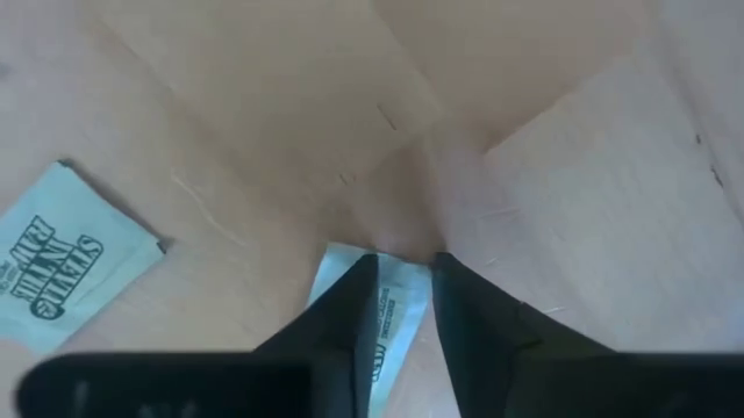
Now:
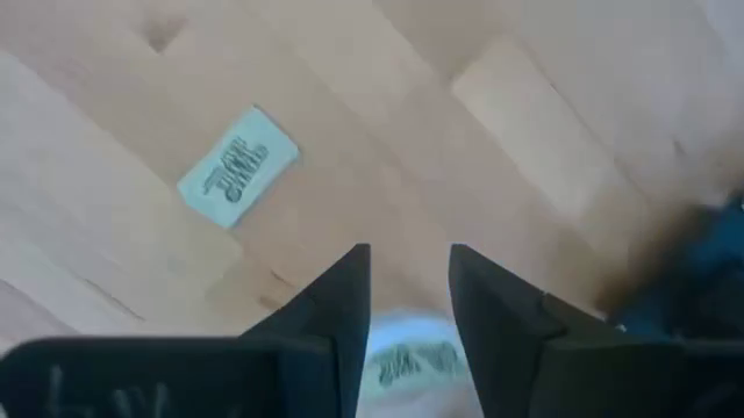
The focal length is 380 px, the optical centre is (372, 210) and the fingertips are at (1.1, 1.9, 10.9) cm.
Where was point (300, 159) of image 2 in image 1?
[170, 258]
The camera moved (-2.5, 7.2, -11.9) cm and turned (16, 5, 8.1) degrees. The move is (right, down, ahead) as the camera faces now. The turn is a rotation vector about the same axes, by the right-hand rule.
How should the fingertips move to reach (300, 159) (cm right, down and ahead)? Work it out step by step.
Match in image 1: (170, 258)
Lens distortion: small
With the camera's turn undone = (170, 258) rotated by (-16, -5, -8.1) degrees = (122, 415)
Shift in y = 415 - 159 = 256 px
Pixels from centre = 415 - 210 = 205 px
Depth = (focal length * move down - pixels from centre * move ahead) / shift = (380 * 7.2 - 205 * (-11.9)) / 256 = (2736 - (-2439.5)) / 256 = 5175.5 / 256 = 20.2 cm
Right of the camera = (x - centre x) * depth / focal length = (300 - 372) * 20.2 / 380 = -3.8 cm
Down from the camera = (y - centre y) * depth / focal length = (159 - 210) * 20.2 / 380 = -2.7 cm
From the fingertips = (right, down, depth) - fingertips = (-3.8, -2.7, 20.2) - (1.1, 1.9, 10.9) = (-4.9, -4.6, 9.3) cm
Between the fingers? no
